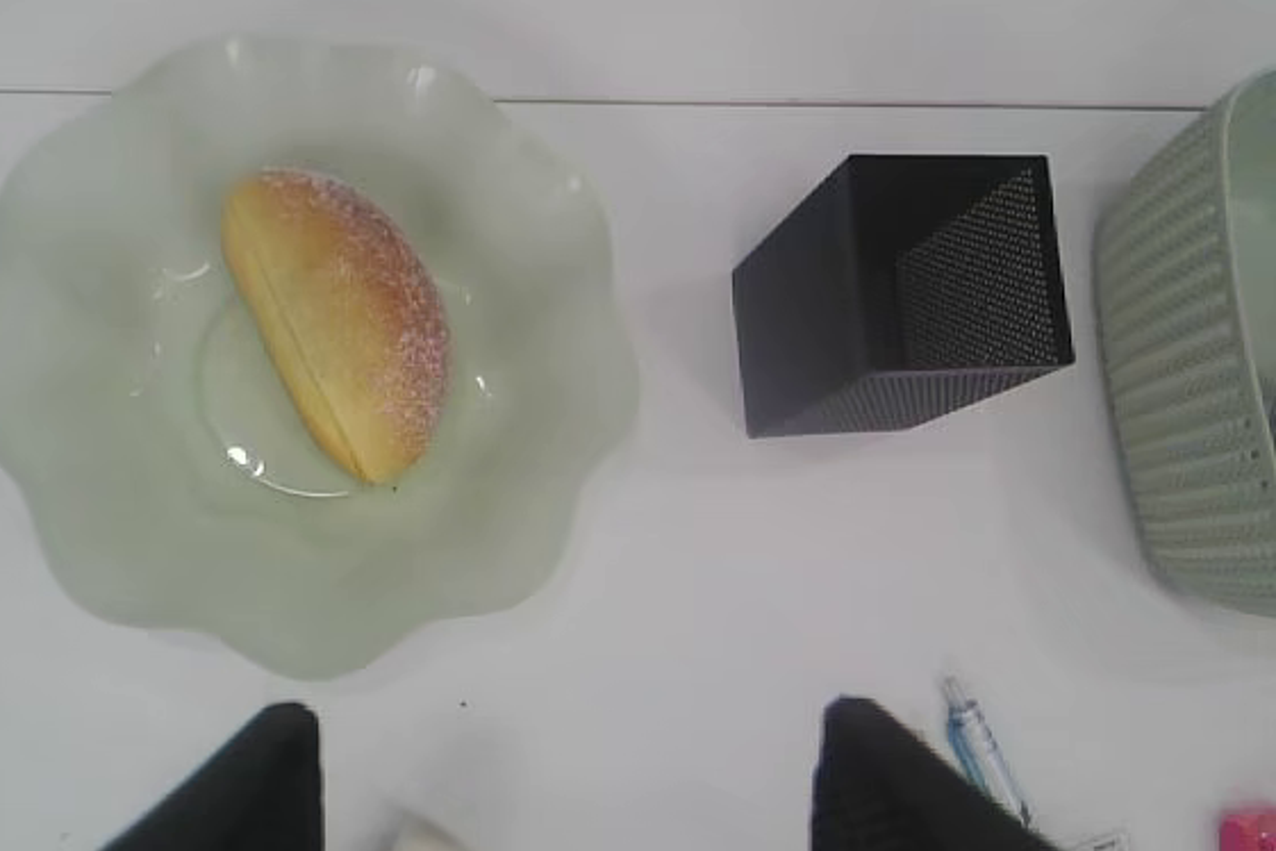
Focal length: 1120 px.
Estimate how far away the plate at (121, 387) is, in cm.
38.8
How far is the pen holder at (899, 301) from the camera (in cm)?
42.4
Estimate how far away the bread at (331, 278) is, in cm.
38.4
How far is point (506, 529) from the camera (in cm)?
39.6
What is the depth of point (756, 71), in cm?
48.3
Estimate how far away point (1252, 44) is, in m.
0.532
